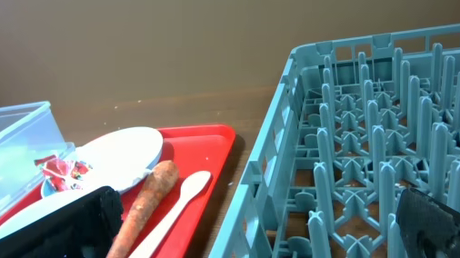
From the jaws, how far left or right is the rough orange-brown carrot stick?
[A] right 12.3 centimeters [B] left 12.3 centimeters
Answer: [B] left 12.3 centimeters
Looking at the image, how far left or right of the fingertips is the spoon seen at <195, 182>?
[A] right 8.6 centimeters [B] left 8.6 centimeters
Answer: [B] left 8.6 centimeters
How far must the end effector move forward until its tips are level with the spoon seen at <195, 182>?
[A] 13.2 centimeters [B] 42.7 centimeters [C] 23.8 centimeters
Answer: [C] 23.8 centimeters
How deep is the rough orange-brown carrot stick relative to the fingertips, in the gripper's pointing direction?
[A] 22.6 centimeters [B] 14.8 centimeters [C] 34.4 centimeters [D] 52.5 centimeters
Answer: [A] 22.6 centimeters
